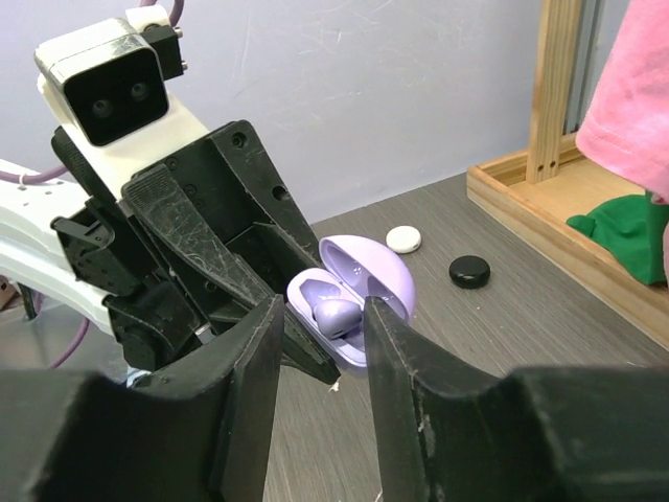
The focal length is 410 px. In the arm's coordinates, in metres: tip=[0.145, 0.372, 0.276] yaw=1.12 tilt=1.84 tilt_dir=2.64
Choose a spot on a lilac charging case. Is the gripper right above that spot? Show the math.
Lilac charging case: at (363, 267)
Where the gripper would land: (323, 308)
Offset right in the image ≈ 0.016 m
Offset up in the image ≈ 0.007 m
Image right, in the arm's axes = (cos(yaw), sin(yaw)) = (cos(1.12), sin(1.12)) = (0.436, 0.900)
Image up, in the arm's axes = (-sin(yaw), cos(yaw)) = (-0.900, 0.436)
Move = offset right × image right + offset up × image up = 0.016 × (0.436, 0.900) + 0.007 × (-0.900, 0.436) = (0.001, 0.017) m
Target = tip + move = (0.145, 0.372) + (0.001, 0.017) = (0.146, 0.389) m
Distance to move = √(0.001² + 0.017²) = 0.017 m
Lined up (within 0.02 m)? 0.017 < 0.02, so yes
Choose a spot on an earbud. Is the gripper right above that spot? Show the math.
Earbud: at (338, 316)
Where the gripper would land: (323, 308)
Offset right in the image ≈ 0.004 m
Offset up in the image ≈ -0.005 m
Image right, in the arm's axes = (cos(yaw), sin(yaw)) = (cos(1.12), sin(1.12)) = (0.436, 0.900)
Image up, in the arm's axes = (-sin(yaw), cos(yaw)) = (-0.900, 0.436)
Move = offset right × image right + offset up × image up = 0.004 × (0.436, 0.900) + (-0.005) × (-0.900, 0.436) = (0.006, 0.001) m
Target = tip + move = (0.145, 0.372) + (0.006, 0.001) = (0.151, 0.373) m
Distance to move = √(0.006² + 0.001²) = 0.006 m
Lined up (within 0.02 m)? 0.006 < 0.02, so yes
